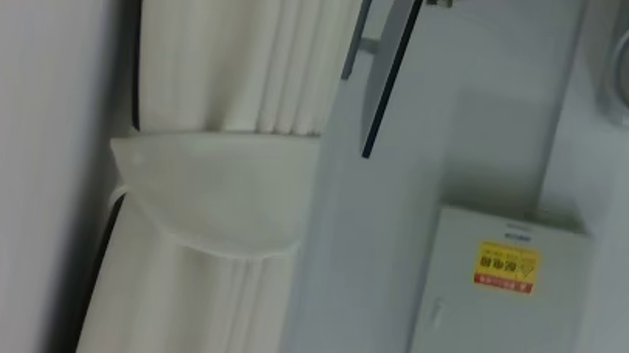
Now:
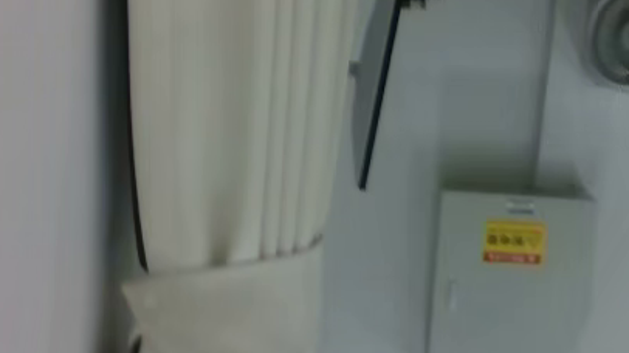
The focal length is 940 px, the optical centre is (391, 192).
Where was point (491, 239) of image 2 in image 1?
[485, 261]
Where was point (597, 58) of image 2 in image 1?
[618, 85]
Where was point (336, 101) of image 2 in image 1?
out of view
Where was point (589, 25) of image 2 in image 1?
[610, 58]
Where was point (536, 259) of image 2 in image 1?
[527, 287]
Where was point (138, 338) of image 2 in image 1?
[120, 196]
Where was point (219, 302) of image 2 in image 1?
[208, 166]
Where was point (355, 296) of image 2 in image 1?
[340, 302]
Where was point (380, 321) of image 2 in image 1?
[362, 330]
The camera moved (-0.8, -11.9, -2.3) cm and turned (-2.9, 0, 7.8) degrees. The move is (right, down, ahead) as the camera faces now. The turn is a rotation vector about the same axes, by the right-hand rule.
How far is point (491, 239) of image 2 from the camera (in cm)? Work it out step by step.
Match in image 1: (485, 261)
Lens distortion: small
Corrected for the turn = (485, 261) rotated by (2.9, 0, -7.8) degrees = (490, 200)
Parallax in y = 200 - 239 = -39 px
Pixels from centre = 200 - 192 = 8 px
Depth = (focal length · move down - pixels from centre · move ahead) / parallax = (940 · (-11.9) - 8 · (-2.3)) / (-39) = (-11186 - (-18.4)) / (-39) = -11167.6 / (-39) = 286.3 cm
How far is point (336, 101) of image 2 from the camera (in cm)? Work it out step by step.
Match in image 1: out of view, so can't triangulate
Estimated depth ≈ 73.5 cm
